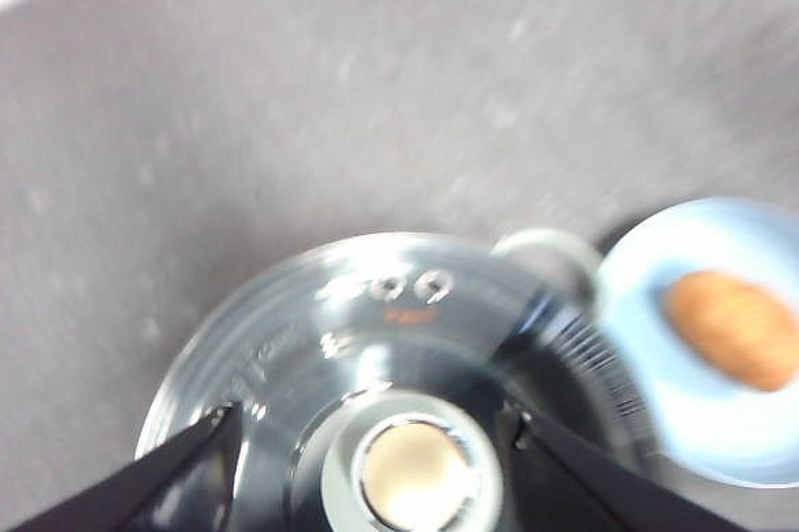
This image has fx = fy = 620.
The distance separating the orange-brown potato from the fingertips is 14 inches.
